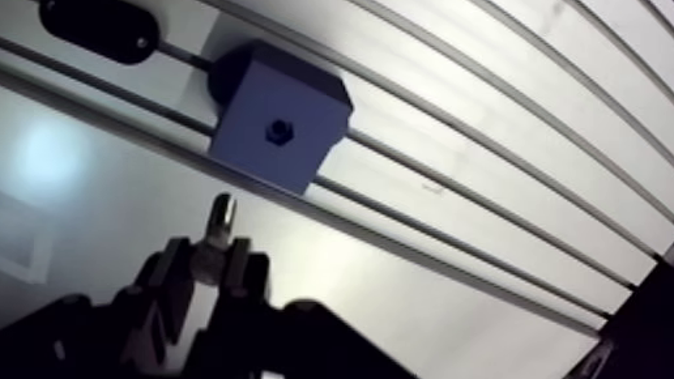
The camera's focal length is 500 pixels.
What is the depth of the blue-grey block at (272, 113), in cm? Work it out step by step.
Physical span ~ 8.8 cm
Opposite edges: (245, 172), (298, 59)
Span in pixels = sqrt((298 - 245)**2 + (172 - 59)**2) = 125 px
Depth = focal length * physical span / span in pixels = 500 * 8.8 / 125 = 35.2 cm
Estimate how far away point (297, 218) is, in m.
0.438
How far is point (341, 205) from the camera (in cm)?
44.5
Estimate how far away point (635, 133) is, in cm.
41.3
